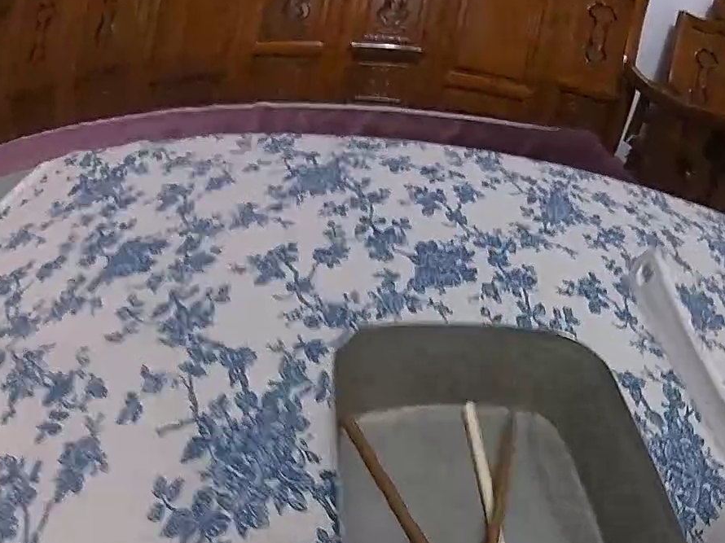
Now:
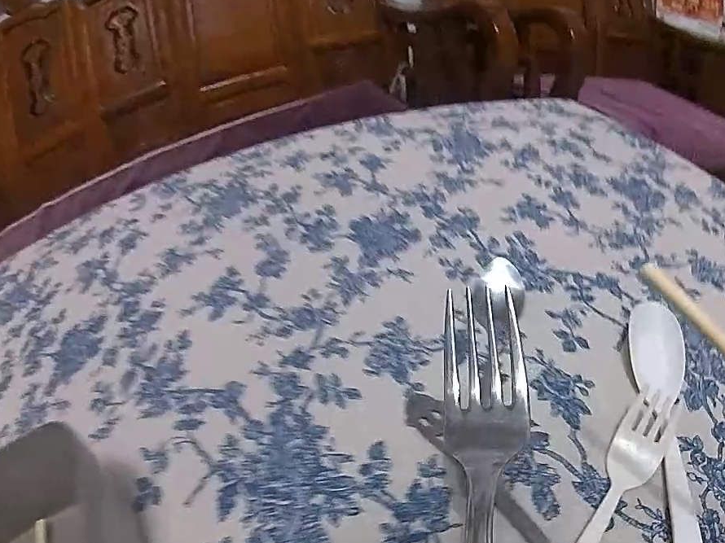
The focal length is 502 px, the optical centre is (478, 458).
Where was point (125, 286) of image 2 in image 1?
[478, 235]
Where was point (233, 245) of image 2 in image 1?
[582, 254]
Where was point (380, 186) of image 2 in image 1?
[682, 263]
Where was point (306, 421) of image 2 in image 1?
[687, 430]
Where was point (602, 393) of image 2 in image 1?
out of view
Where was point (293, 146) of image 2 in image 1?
[593, 185]
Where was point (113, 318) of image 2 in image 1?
[478, 259]
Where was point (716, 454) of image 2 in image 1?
out of view
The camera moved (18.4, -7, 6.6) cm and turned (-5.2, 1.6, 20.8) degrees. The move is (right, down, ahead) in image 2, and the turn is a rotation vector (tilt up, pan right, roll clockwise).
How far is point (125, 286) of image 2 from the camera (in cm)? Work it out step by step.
Same point in image 1: (478, 235)
Lens distortion: too large to triangulate
Depth ≈ 28.9 cm
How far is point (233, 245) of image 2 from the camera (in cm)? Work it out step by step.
Same point in image 1: (582, 254)
Lens distortion: too large to triangulate
Depth ≈ 31.3 cm
